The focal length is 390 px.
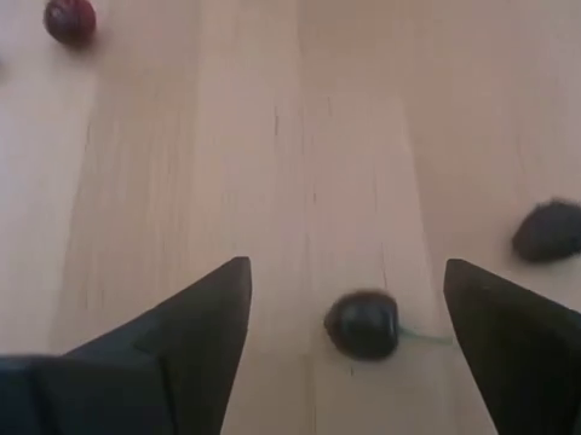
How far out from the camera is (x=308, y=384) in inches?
5.49

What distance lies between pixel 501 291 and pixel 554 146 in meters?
0.12

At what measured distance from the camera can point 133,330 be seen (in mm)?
69

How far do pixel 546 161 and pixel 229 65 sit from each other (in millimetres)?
151

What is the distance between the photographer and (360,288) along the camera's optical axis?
150 mm

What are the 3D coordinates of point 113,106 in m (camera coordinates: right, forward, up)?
(-0.080, 0.184, 0.050)

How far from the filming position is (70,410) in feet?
0.14

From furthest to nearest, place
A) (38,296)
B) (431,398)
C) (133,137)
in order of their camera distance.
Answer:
(133,137)
(38,296)
(431,398)

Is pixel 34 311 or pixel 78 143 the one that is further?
pixel 78 143

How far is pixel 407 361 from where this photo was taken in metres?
0.14

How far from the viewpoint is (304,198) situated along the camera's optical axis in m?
0.16

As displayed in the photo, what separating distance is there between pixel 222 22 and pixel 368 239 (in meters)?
0.13

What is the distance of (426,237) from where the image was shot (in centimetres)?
15.6

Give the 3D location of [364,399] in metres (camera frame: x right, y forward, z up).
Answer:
(0.026, 0.137, -0.064)

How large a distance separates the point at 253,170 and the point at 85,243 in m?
0.07

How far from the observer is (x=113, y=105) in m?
0.18

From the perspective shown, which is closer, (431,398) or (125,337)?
(125,337)

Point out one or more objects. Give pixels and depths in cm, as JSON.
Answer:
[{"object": "dark cherry", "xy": [362, 325], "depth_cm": 13.4}]
